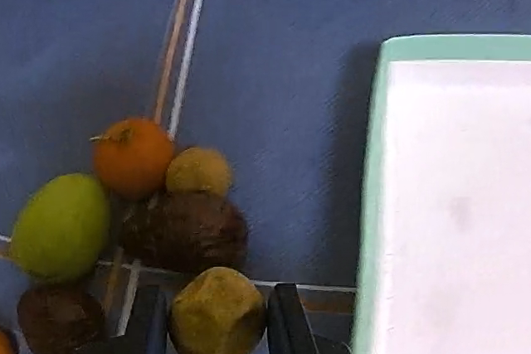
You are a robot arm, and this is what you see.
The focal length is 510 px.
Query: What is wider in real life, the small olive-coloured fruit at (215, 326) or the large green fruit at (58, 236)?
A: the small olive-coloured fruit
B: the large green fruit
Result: B
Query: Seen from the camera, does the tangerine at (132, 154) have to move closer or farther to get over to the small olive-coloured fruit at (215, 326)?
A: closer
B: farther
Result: A
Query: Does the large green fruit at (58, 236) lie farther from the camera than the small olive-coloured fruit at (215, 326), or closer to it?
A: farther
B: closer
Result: A
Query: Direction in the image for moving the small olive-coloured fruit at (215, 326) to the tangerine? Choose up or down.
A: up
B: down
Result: A
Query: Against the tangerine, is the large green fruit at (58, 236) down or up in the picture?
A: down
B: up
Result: A
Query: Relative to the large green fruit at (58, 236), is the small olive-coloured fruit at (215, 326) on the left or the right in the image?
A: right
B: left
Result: A
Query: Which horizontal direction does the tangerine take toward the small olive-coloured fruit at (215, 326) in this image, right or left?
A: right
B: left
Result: A
